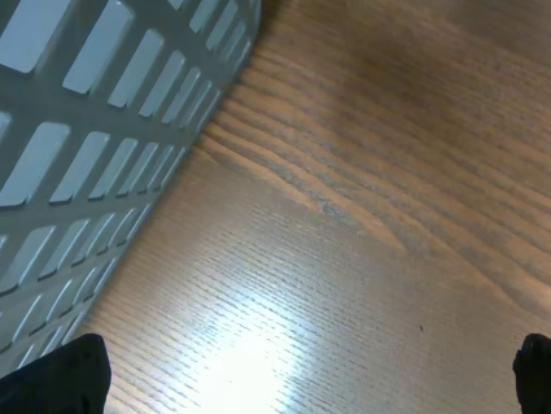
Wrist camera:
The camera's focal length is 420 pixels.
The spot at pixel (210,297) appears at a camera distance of 28.3 cm.
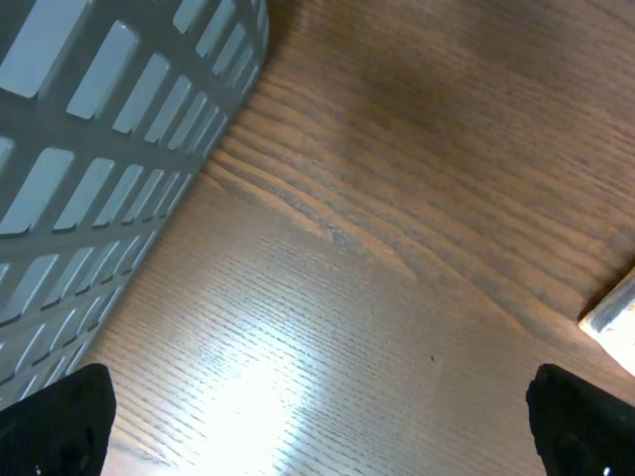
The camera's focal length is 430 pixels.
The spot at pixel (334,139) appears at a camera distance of 27.3 cm.
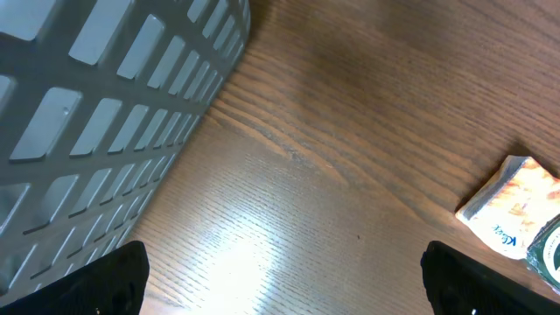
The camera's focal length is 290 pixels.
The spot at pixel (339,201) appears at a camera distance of 27.2 cm.
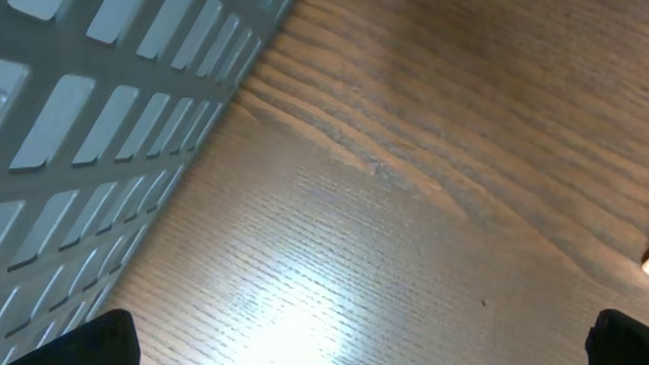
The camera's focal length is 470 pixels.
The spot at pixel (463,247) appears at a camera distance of 26.7 cm.
